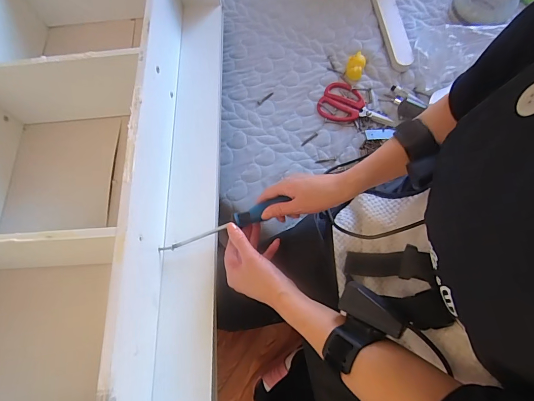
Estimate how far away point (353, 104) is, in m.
0.67
